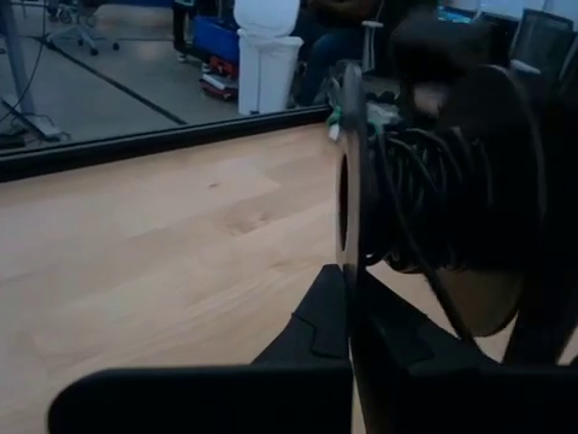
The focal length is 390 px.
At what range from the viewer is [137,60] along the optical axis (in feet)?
13.043

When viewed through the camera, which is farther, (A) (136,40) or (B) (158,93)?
(A) (136,40)

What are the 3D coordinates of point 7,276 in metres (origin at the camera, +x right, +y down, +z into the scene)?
(-0.173, 0.037, 0.250)

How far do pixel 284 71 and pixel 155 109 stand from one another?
967mm

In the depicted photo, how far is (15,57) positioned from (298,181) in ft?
8.325

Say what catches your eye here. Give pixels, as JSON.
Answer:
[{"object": "cable spool", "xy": [440, 198]}]

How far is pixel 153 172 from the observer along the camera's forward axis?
0.388m

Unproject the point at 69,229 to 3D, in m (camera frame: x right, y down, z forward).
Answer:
(-0.162, 0.009, 0.298)

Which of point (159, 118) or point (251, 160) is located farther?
point (159, 118)

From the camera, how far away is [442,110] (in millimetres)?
125

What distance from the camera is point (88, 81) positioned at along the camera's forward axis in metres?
3.234

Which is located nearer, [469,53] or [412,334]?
[412,334]

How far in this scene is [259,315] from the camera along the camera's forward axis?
24.8 cm

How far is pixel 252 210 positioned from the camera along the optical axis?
35.5 centimetres

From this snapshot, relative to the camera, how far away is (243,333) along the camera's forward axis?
235 millimetres

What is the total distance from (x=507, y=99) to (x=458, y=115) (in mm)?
19

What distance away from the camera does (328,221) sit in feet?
1.167

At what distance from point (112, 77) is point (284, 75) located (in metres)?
1.600
